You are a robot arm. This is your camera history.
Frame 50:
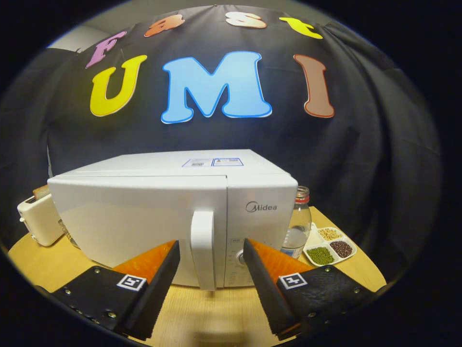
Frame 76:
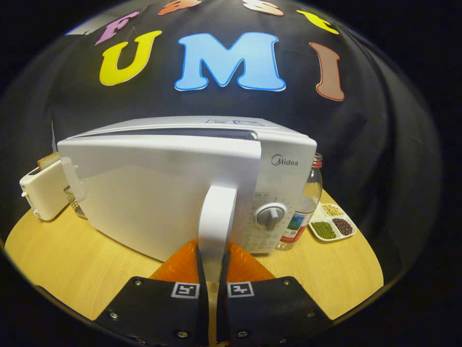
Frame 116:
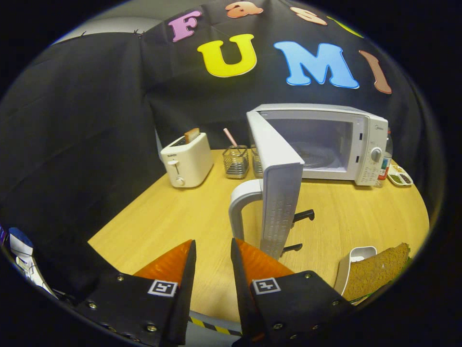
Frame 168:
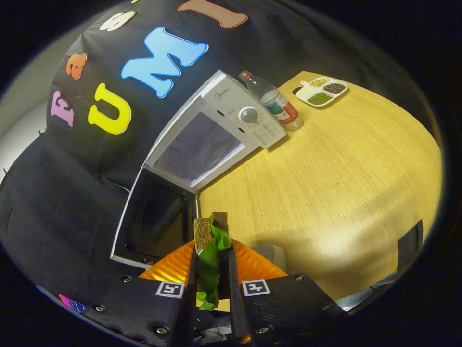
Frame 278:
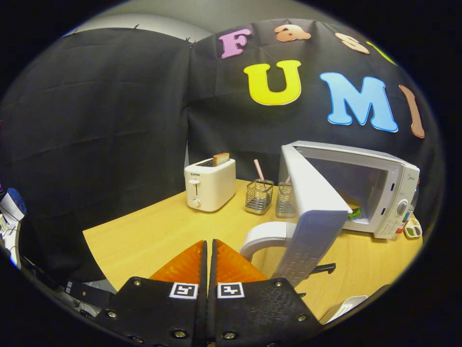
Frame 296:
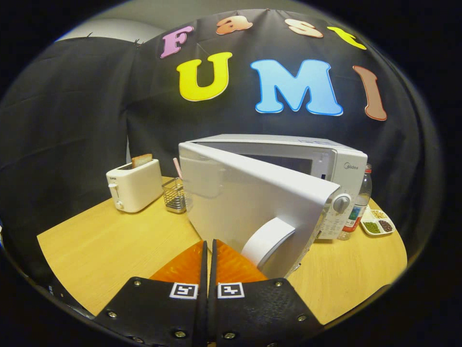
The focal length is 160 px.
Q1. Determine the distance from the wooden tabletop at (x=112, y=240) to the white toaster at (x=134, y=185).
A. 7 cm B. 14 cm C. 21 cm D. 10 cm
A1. C. 21 cm

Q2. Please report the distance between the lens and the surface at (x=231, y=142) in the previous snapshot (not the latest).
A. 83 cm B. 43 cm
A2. A. 83 cm

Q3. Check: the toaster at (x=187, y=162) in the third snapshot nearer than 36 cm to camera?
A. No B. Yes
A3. A. No

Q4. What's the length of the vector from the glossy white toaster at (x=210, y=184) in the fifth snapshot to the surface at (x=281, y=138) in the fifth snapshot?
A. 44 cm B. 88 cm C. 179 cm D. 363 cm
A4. A. 44 cm

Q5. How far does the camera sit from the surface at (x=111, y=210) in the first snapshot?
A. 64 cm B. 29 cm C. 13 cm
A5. C. 13 cm

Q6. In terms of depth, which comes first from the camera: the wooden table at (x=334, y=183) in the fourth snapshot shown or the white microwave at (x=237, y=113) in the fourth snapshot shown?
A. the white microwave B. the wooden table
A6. B. the wooden table

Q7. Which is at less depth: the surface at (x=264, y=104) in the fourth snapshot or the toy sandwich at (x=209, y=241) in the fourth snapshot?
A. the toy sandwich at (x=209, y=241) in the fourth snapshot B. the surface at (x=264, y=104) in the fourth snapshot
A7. A. the toy sandwich at (x=209, y=241) in the fourth snapshot

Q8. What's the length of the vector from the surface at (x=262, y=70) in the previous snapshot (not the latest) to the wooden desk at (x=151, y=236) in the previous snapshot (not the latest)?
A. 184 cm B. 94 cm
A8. B. 94 cm

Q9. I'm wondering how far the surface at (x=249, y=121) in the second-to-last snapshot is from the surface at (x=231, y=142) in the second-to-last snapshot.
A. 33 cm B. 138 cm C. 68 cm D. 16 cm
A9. D. 16 cm

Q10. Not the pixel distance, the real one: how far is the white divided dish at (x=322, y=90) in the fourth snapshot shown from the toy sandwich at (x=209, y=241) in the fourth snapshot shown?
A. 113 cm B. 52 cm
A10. B. 52 cm

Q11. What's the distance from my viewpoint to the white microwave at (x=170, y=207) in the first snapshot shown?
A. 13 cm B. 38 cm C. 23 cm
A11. A. 13 cm

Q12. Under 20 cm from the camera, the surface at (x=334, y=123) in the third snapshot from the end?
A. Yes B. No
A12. B. No

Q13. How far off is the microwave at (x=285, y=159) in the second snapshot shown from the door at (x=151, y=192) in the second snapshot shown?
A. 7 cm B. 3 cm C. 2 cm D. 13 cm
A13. D. 13 cm

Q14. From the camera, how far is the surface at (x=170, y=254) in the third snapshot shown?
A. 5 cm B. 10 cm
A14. B. 10 cm

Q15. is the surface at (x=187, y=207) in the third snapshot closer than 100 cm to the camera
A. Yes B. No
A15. A. Yes

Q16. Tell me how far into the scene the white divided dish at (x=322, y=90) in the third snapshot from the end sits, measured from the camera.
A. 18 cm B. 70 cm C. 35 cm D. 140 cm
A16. C. 35 cm

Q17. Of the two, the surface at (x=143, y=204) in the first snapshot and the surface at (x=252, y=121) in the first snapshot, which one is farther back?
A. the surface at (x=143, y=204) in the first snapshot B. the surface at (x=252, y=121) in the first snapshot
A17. B. the surface at (x=252, y=121) in the first snapshot

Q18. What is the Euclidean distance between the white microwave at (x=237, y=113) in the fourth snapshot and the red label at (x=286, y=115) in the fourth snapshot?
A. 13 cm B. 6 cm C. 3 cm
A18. A. 13 cm

